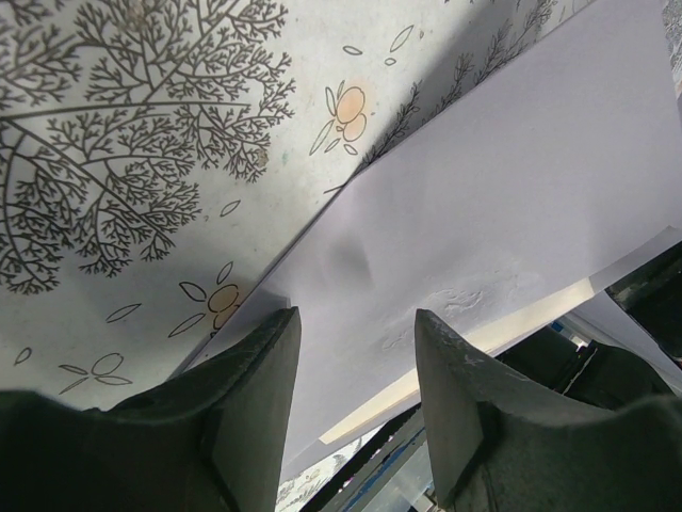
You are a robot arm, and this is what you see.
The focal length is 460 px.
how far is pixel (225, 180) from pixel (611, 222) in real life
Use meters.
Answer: Best guess: 0.179 metres.
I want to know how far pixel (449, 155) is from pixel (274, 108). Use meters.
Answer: It's about 0.077 metres.
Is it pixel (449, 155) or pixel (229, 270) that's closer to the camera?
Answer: I'd say pixel (229, 270).
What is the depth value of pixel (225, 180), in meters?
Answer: 0.103 metres from the camera.
